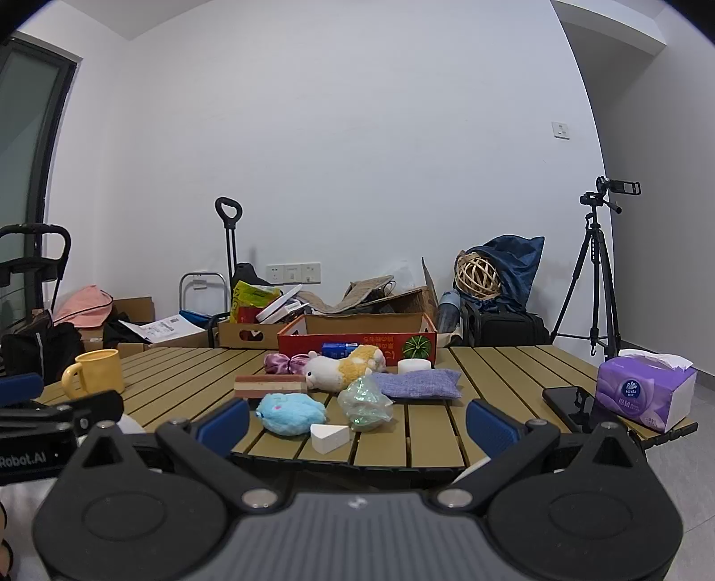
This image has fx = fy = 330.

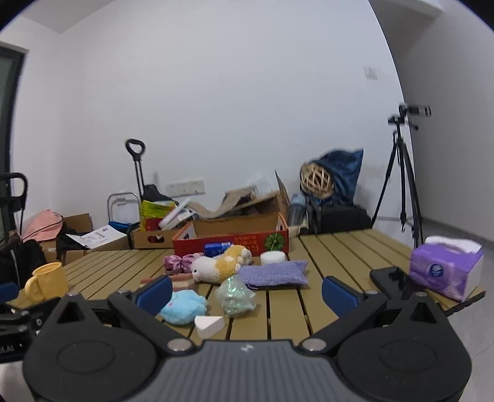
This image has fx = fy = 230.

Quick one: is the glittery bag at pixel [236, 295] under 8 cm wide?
Yes
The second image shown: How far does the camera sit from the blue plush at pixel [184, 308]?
I'd say 32.9 cm.
